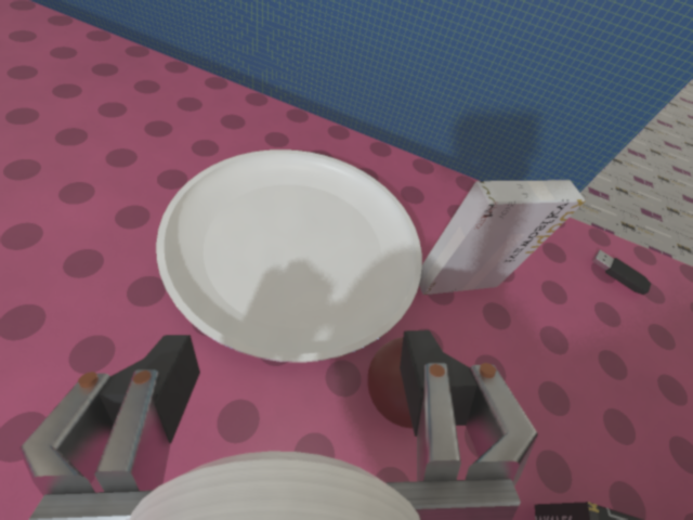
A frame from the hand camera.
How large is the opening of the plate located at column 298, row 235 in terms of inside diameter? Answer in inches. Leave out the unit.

6.0

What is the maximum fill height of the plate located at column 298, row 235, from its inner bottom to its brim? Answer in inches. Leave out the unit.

0.5

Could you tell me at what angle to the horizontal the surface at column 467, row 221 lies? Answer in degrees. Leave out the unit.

90

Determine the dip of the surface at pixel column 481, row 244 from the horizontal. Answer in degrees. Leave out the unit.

90

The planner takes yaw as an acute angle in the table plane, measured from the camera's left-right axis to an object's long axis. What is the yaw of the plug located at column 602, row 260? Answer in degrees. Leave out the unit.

40

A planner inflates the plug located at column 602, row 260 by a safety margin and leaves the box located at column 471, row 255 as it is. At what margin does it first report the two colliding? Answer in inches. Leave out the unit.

3.7

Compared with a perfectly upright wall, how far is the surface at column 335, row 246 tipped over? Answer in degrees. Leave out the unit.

90

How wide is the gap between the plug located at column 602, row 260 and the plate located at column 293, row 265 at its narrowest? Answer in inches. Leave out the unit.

5.9

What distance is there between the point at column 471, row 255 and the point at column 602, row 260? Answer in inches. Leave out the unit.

5.8

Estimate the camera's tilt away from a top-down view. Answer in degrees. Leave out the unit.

37

